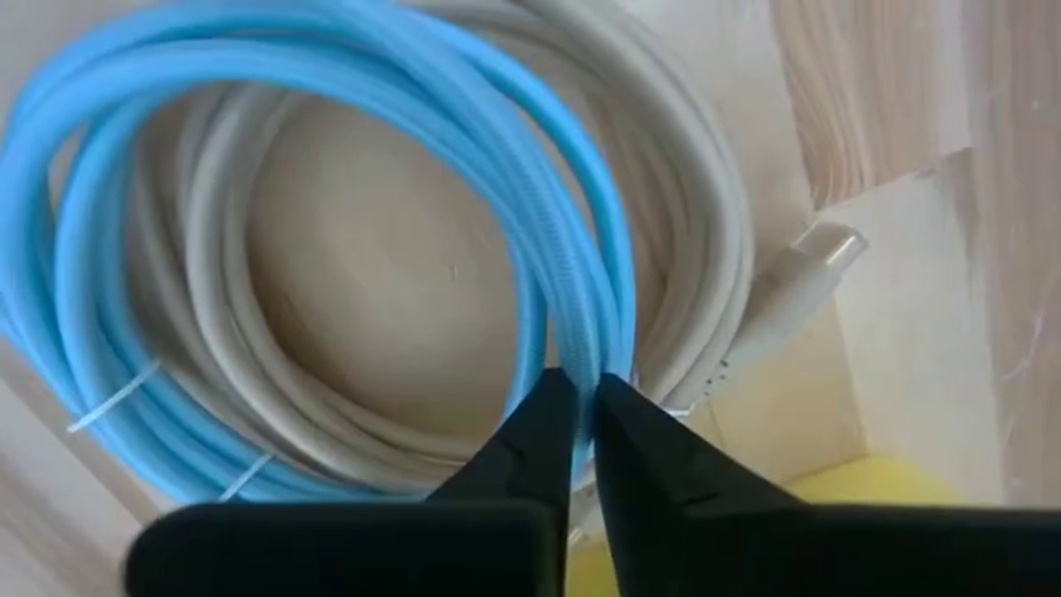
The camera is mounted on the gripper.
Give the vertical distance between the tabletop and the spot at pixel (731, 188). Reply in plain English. The spot at pixel (731, 188) is 15 mm above the tabletop.
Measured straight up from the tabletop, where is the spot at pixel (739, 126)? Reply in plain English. Measured up from the tabletop, the spot at pixel (739, 126) is at 0 mm.
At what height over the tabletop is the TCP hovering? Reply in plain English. The fingertips are 45 mm off the tabletop.
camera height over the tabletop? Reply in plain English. The lens's height over the tabletop is 138 mm.
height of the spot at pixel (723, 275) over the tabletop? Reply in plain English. The spot at pixel (723, 275) is 19 mm above the tabletop.
